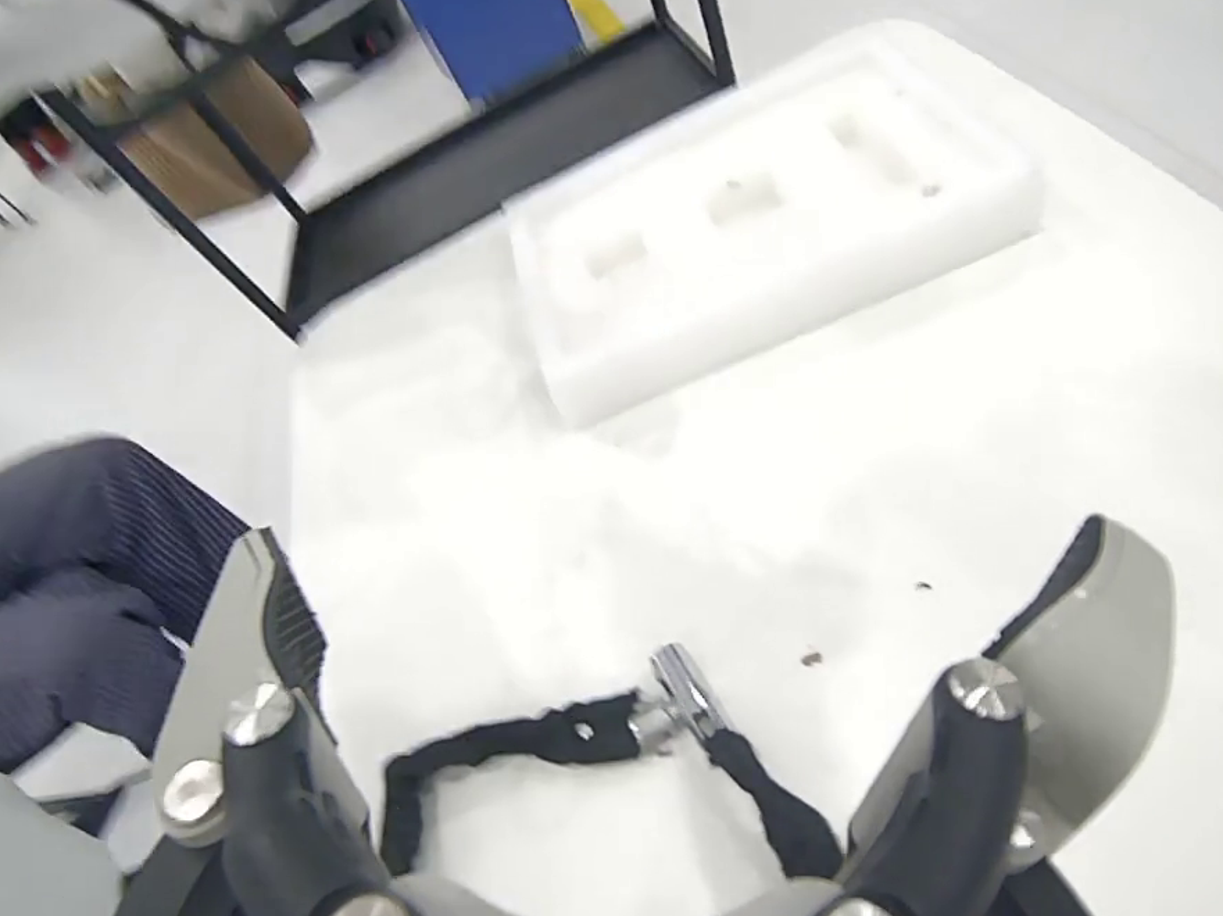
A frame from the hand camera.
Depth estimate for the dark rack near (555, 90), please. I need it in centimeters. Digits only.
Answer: 107.9
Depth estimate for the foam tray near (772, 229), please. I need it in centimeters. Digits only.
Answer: 40.2
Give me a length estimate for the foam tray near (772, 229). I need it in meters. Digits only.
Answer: 0.305
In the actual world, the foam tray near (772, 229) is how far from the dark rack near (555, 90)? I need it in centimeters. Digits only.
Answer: 86.9
